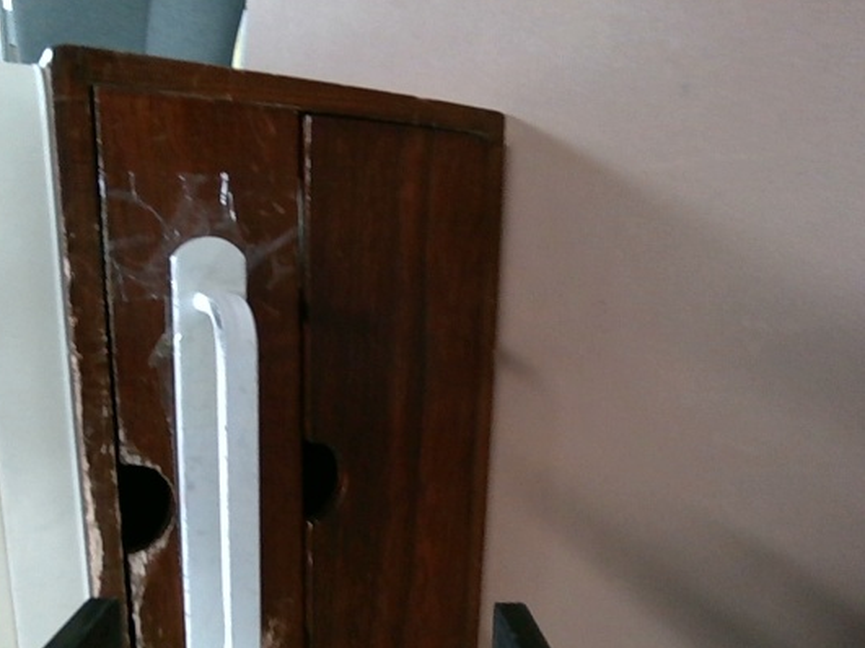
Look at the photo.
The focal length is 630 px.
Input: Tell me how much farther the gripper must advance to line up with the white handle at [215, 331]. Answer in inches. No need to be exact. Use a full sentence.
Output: Moving straight along its axis, the tool tip reaches the level of the white handle at [215, 331] after 3 in.
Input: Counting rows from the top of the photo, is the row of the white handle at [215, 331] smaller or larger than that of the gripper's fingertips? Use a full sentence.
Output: The row number is smaller for the white handle at [215, 331].
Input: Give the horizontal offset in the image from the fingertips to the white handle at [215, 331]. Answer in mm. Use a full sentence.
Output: In the left-right direction, the white handle at [215, 331] is displaced from the claw by 36 mm to the left.
